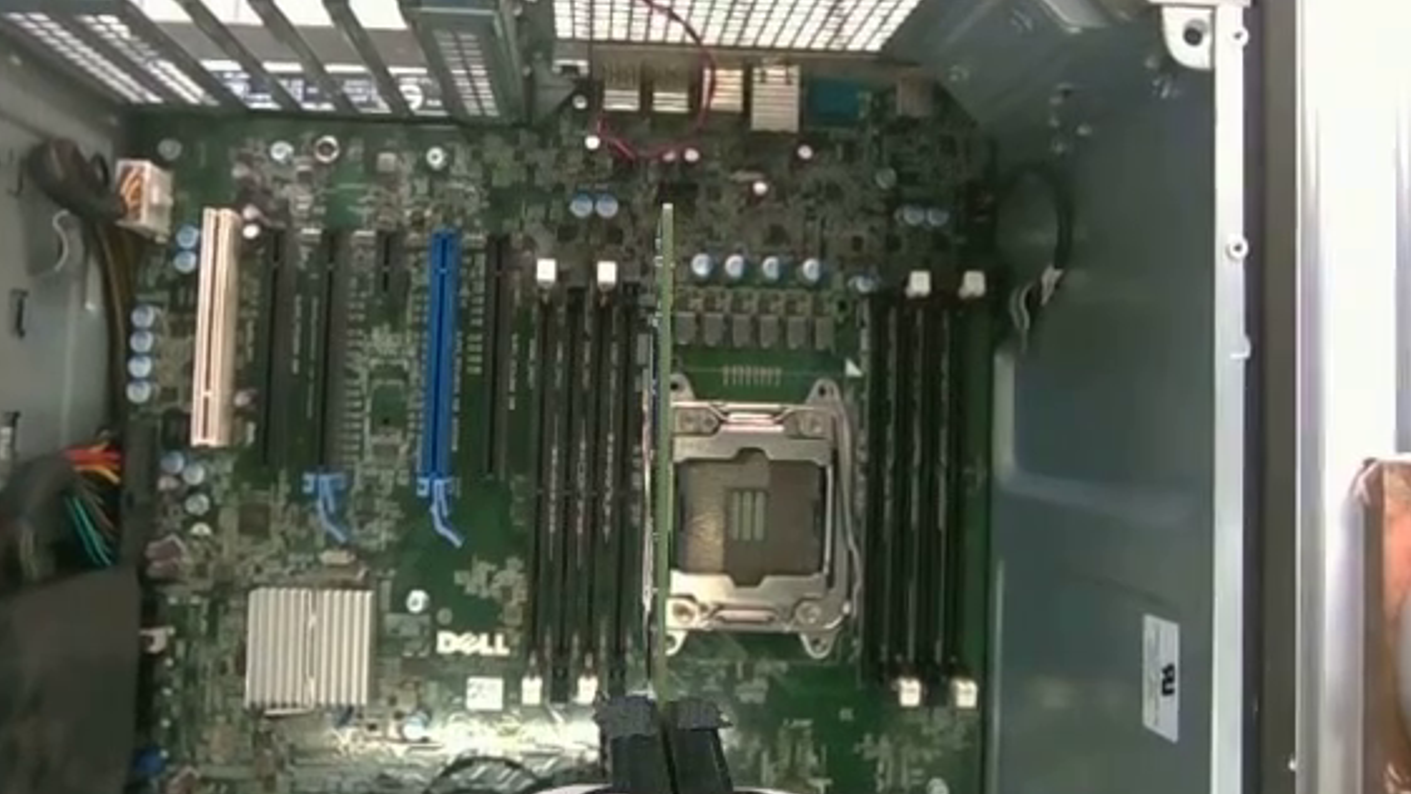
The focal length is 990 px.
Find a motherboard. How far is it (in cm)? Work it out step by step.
Location: (566, 413)
Opposite edges: (158, 500), (985, 451)
Size in pixels = √((985 − 158)² + (500 − 451)²) = 828 px
Physical size ≈ 30.7 cm
Distance = focal length × physical size / size in pixels = 990 × 30.7 / 828 = 36.7 cm
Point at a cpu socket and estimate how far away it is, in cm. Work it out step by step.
Location: (759, 564)
Opposite edges: (758, 632), (765, 406)
Size in pixels = √((765 − 758)² + (632 − 406)²) = 226 px
Physical size ≈ 8.3 cm
Distance = focal length × physical size / size in pixels = 990 × 8.3 / 226 = 36.4 cm
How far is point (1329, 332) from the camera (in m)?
0.400
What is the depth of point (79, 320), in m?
0.344
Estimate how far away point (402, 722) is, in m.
0.360
